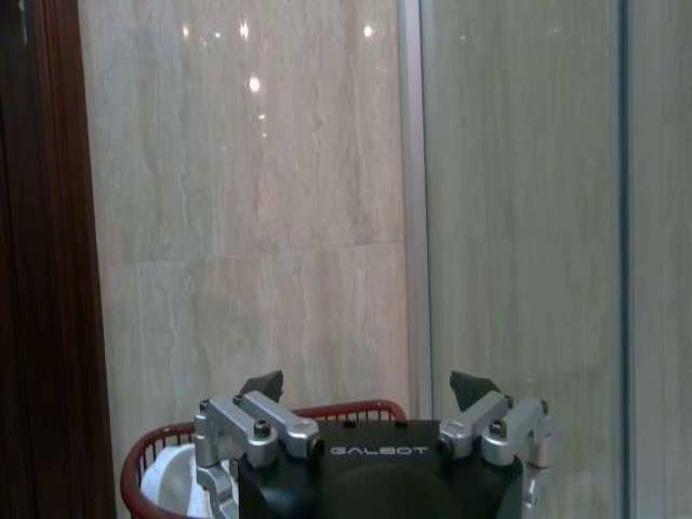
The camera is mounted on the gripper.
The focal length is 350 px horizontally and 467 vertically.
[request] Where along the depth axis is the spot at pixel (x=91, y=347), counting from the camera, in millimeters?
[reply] ~531 mm
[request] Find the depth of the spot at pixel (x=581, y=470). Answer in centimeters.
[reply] ~28.5 cm
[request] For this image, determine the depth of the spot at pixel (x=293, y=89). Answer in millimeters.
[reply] ~581 mm
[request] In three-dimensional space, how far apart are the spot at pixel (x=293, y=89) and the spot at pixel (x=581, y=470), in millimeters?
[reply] ~537 mm
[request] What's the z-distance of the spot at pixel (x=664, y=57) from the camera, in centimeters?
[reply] ~21.9 cm
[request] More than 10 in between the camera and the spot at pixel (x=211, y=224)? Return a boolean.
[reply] true
